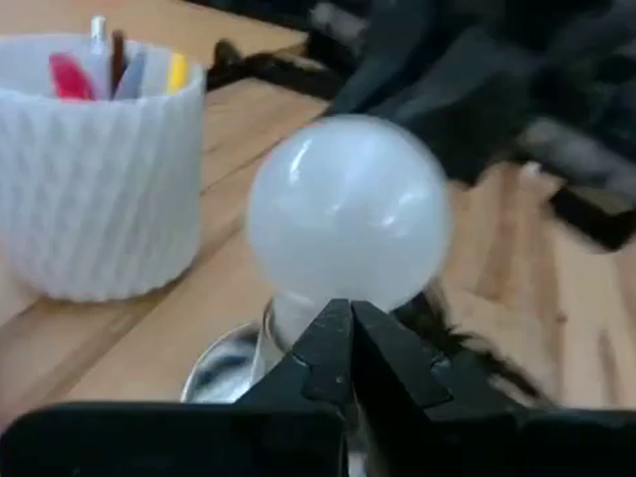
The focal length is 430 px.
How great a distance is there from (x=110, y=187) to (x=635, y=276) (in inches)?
16.66

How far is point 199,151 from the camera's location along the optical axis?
0.792 ft

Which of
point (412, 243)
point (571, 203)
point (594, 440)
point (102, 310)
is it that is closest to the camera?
point (594, 440)

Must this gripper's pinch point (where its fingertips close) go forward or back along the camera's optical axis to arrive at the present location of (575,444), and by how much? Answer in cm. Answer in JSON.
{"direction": "back", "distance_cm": 7.4}

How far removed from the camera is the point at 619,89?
14.8 centimetres

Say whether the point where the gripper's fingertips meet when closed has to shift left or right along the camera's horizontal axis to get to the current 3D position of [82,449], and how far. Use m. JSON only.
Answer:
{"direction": "left", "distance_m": 0.024}

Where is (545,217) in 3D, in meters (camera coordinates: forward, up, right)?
(0.444, 0.021, 0.230)

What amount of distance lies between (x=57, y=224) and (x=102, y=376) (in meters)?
0.080

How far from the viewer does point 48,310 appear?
0.236 m

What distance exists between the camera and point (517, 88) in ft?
0.497

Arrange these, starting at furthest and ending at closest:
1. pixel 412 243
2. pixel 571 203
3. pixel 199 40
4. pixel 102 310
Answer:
pixel 199 40 → pixel 102 310 → pixel 571 203 → pixel 412 243

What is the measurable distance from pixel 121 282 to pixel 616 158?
0.237 meters

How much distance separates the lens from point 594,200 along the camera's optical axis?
17.1cm

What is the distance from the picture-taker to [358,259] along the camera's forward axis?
0.420ft

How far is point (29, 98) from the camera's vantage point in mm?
171

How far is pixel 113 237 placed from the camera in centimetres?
21.8

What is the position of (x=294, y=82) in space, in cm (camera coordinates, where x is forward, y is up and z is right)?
(63.1, 22.9, -3.5)

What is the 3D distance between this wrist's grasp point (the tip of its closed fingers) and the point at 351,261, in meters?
0.023

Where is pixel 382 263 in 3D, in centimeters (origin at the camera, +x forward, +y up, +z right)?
(12.9, -0.7, 1.9)

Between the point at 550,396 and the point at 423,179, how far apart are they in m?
0.195

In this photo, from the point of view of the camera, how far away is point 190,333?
243mm

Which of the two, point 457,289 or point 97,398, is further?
point 457,289

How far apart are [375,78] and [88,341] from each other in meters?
0.197

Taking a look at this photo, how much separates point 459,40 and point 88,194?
174 mm

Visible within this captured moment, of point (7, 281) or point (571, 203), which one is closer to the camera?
point (571, 203)

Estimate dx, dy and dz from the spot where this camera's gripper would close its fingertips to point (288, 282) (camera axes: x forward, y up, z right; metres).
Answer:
(0.023, 0.006, -0.014)
